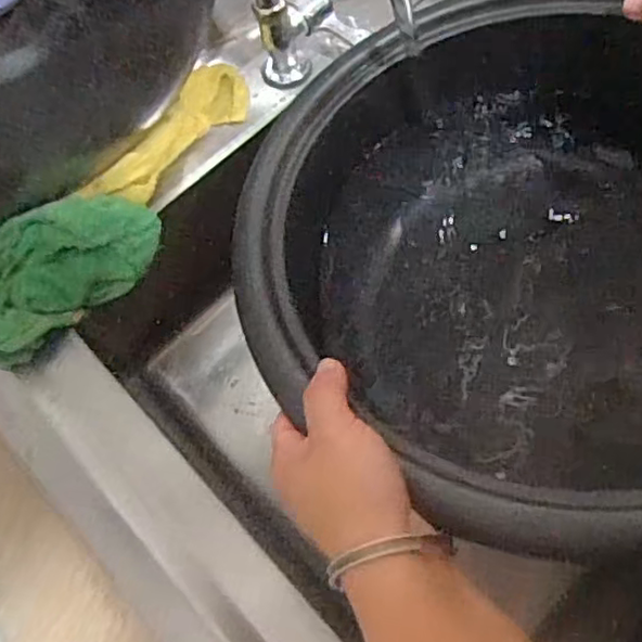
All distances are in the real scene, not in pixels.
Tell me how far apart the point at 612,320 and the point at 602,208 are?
8.2 centimetres

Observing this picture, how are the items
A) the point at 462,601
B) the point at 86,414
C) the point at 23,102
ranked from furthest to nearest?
the point at 86,414
the point at 23,102
the point at 462,601

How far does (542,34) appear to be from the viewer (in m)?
0.47

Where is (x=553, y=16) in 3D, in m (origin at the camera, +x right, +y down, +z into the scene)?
(0.161, -0.211, 0.456)

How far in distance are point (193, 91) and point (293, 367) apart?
0.27 meters

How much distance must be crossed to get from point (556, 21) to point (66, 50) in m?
0.32

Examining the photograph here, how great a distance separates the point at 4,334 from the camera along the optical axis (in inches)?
18.42

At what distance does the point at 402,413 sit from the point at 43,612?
25.2 cm

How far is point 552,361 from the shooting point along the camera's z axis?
19.59 inches

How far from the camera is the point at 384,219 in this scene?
0.52 metres

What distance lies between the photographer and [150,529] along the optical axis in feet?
1.45

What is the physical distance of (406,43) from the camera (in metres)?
0.46

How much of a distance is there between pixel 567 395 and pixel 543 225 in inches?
4.97

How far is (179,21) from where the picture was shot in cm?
47.5

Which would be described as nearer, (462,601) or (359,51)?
(462,601)

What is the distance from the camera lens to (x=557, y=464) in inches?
18.69

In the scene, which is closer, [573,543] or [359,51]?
[573,543]

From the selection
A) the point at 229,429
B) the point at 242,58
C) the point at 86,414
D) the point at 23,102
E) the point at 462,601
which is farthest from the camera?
the point at 229,429

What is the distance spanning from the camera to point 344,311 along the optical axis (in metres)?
0.52

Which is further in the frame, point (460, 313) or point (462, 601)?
point (460, 313)

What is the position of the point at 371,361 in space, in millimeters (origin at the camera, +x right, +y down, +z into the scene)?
(38, 29, 512)

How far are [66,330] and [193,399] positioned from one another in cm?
17.7

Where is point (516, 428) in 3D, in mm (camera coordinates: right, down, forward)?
(140, 77, 491)
